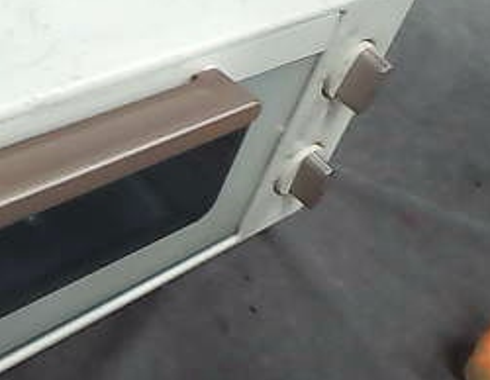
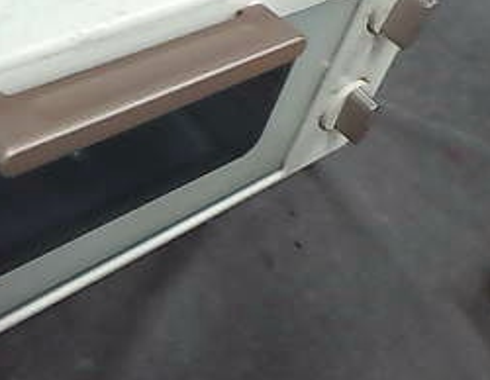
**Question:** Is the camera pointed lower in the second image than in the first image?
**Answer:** Yes.

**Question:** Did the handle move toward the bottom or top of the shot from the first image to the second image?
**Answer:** Top.

